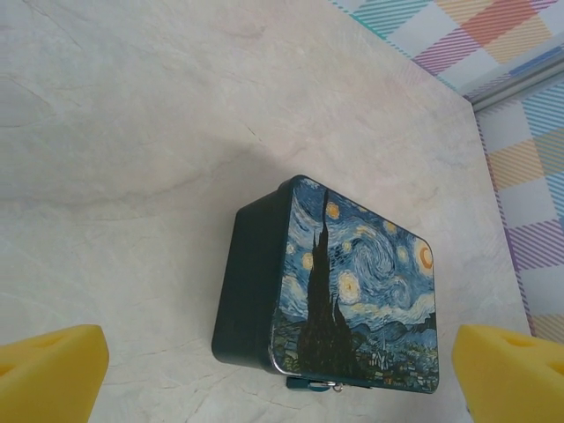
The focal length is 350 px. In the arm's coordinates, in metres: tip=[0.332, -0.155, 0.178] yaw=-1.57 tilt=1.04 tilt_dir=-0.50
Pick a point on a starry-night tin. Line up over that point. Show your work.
Starry-night tin: pixel (328, 300)
Spot straight below the gripper: (112, 353)
Offset right in the image ≈ 0.106 m
Offset up in the image ≈ 0.032 m
Image right, in the arm's axes = (cos(yaw), sin(yaw)) = (cos(-1.57), sin(-1.57)) = (0.001, -1.000)
Image up, in the arm's axes = (-sin(yaw), cos(yaw)) = (1.000, 0.001)
Move = offset right * image right + offset up * image up = 0.106 * (0.001, -1.000) + 0.032 * (1.000, 0.001) = (0.032, -0.106) m
Target = tip + move = (0.332, -0.155) + (0.032, -0.106) = (0.364, -0.261) m
Length of the move = sqrt(0.032^2 + (-0.106)^2) = 0.111 m
Lined up before moving (within 0.02 m)? 0.111 >= 0.02, so no
